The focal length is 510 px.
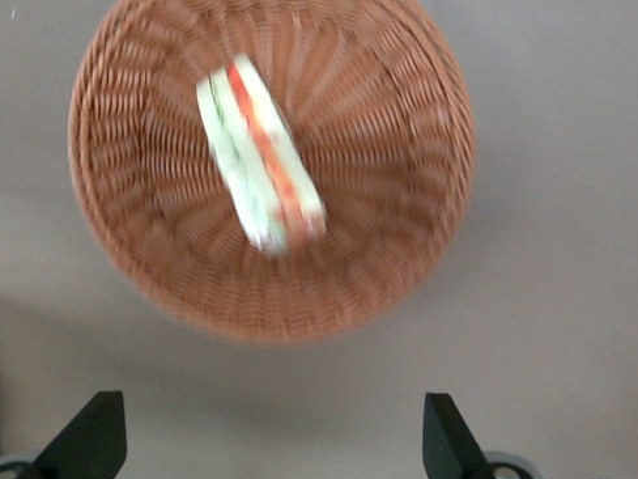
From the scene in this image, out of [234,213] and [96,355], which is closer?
[234,213]

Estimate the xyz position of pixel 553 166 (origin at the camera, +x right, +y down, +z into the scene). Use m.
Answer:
(0.193, -0.060, 0.415)

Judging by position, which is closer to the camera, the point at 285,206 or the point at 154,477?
the point at 285,206

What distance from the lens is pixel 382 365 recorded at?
48.6 cm

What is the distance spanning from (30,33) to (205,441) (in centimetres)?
40.7

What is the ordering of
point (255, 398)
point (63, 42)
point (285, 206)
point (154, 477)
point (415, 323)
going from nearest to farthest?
point (285, 206)
point (63, 42)
point (415, 323)
point (255, 398)
point (154, 477)

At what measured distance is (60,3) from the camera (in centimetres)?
38.2

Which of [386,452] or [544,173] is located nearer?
[544,173]

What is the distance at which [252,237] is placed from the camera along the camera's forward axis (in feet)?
1.018

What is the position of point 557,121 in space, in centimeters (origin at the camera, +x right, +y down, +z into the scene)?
(19.0, -9.4, 40.2)

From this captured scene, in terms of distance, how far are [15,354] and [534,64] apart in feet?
1.757

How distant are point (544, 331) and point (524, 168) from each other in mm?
158

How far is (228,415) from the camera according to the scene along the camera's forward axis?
512 millimetres

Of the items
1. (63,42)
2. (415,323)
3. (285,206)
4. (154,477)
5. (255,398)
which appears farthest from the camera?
(154,477)

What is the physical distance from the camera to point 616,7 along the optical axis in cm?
37.3

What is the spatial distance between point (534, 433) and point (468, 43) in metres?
0.379

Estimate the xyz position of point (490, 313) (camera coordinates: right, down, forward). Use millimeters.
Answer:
(157, 67, 463)

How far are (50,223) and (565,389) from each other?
503mm

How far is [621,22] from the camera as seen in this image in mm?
377

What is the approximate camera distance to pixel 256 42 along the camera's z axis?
1.252 feet

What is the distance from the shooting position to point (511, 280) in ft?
1.481

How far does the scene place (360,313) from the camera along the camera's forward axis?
0.408 m

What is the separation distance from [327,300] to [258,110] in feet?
0.551
